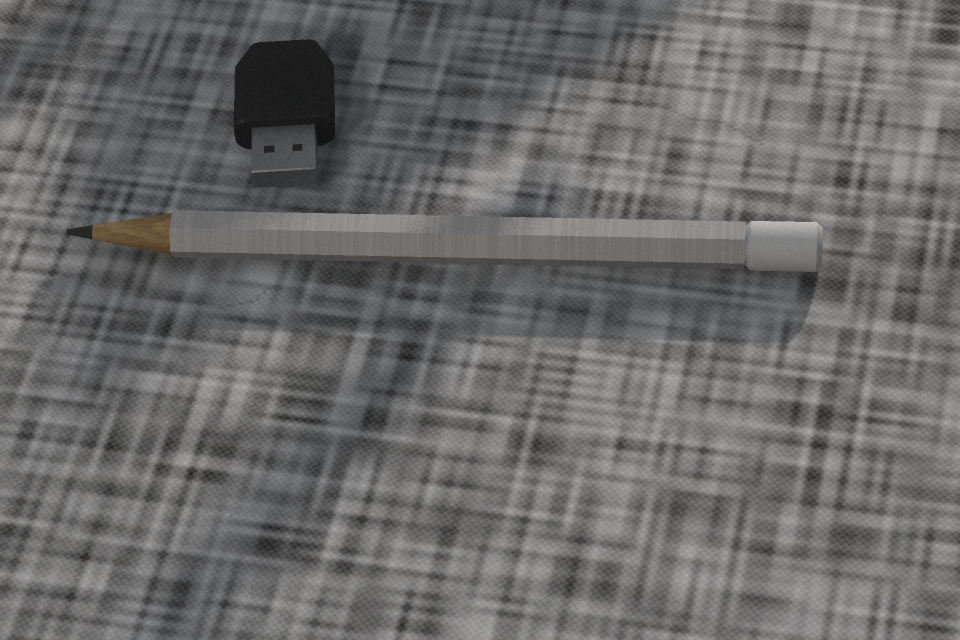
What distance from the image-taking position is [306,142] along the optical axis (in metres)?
0.623

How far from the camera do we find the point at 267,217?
607mm

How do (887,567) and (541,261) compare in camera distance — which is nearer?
(887,567)

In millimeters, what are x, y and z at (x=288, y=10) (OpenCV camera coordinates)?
(-38, -61, 658)

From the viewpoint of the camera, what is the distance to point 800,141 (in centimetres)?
62.6

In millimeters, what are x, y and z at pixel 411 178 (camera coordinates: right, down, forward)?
(-13, -26, 624)

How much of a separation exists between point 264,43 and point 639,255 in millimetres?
91

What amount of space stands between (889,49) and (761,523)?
12.0 cm

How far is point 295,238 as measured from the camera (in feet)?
1.986

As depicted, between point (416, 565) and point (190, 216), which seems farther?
point (190, 216)

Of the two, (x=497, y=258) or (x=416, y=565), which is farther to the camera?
(x=497, y=258)

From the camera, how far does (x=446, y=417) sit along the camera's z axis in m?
0.584

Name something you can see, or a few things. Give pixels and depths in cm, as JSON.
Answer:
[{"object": "plug", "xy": [284, 110], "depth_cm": 62.7}]

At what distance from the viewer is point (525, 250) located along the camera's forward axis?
60.2 cm

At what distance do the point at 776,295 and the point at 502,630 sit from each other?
8.9 centimetres

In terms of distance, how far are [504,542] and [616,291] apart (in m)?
0.061

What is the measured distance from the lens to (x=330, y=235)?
60.5 cm

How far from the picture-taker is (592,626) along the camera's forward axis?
0.551 meters
